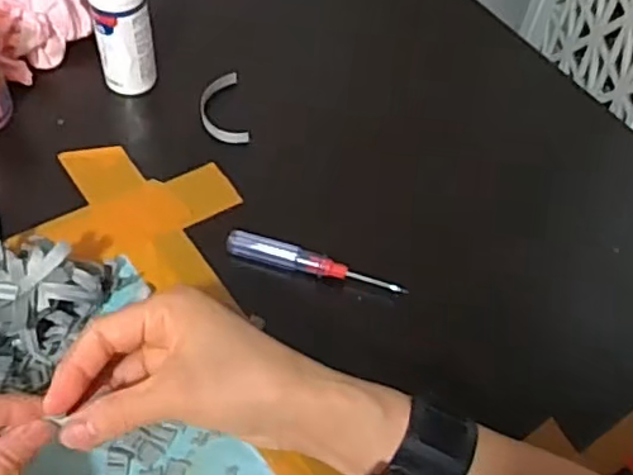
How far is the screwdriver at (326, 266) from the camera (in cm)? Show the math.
Edges: (226, 239), (407, 292)
True span across the line of sight ≈ 12.5 cm
Span in the image = √((407 - 226)² + (292 - 239)²) = 189 px
Focal length ≈ 720 px
Depth = focal length · true span / span in the image = 720 · 12.5 / 189 = 47.6 cm
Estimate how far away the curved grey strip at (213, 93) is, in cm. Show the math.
Edges: (221, 75), (235, 145)
True span across the line of sight ≈ 5.5 cm
Span in the image = √((235 - 221)² + (145 - 75)²) = 71 px
Depth = focal length · true span / span in the image = 720 · 5.5 / 71 = 55.8 cm
